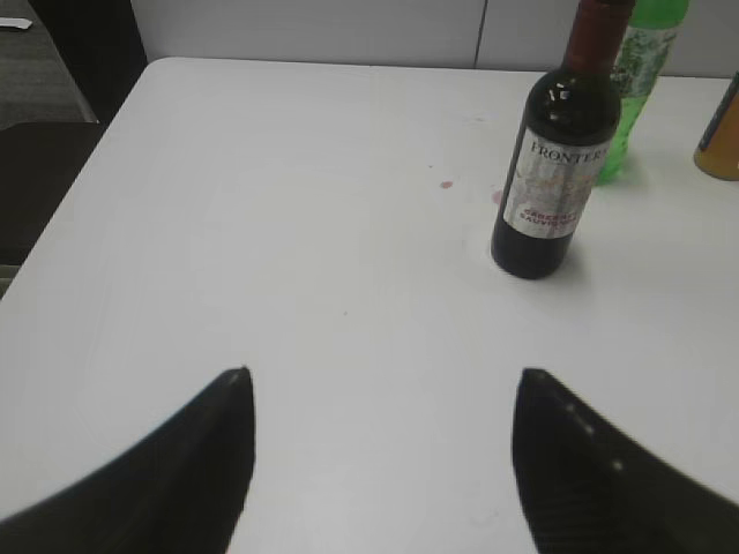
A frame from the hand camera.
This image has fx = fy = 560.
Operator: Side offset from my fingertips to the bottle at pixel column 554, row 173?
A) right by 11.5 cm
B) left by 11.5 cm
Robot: A) right by 11.5 cm
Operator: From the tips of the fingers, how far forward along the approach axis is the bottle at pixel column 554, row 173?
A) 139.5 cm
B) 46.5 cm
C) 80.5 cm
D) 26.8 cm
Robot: D) 26.8 cm
